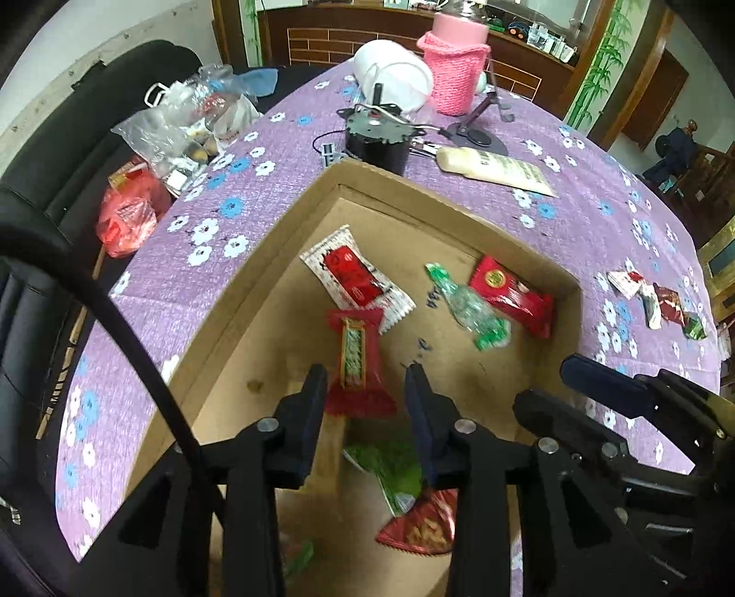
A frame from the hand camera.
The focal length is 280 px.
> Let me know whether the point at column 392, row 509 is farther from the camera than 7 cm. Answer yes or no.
yes
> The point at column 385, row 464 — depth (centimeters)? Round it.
13 cm
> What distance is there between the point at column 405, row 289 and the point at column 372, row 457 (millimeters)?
106 mm
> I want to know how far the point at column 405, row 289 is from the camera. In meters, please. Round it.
0.18 m
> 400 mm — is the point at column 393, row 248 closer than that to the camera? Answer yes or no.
yes
